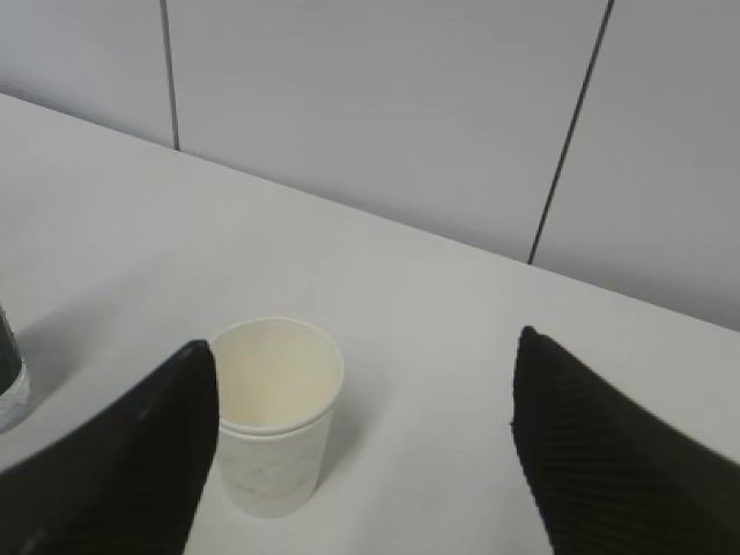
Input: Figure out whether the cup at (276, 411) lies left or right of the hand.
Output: left
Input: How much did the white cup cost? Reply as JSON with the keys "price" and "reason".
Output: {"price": null, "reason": "The photo does not show what the cup cost."}
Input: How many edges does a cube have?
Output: 12 edges
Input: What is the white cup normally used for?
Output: It is normally used for holding a drink.
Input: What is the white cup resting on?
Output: A white, flat surface
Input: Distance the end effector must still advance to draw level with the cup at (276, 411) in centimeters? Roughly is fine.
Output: 15 centimeters
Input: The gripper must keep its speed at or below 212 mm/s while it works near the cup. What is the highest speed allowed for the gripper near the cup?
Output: 212 mm/s
